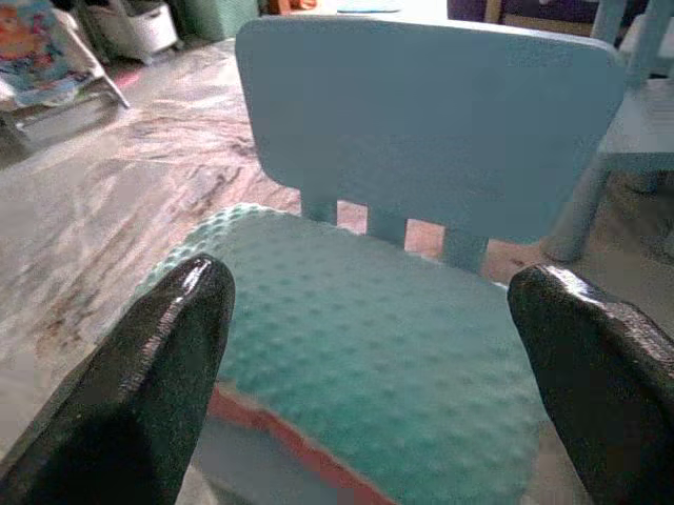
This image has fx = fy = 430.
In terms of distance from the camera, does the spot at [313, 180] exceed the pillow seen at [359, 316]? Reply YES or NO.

YES

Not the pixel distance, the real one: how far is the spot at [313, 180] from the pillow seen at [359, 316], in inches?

8.3 inches

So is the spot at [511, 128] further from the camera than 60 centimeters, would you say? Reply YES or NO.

NO

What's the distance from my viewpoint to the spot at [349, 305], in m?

0.387 meters

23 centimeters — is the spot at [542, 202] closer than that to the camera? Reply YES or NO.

NO

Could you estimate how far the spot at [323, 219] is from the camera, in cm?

55.5 centimeters

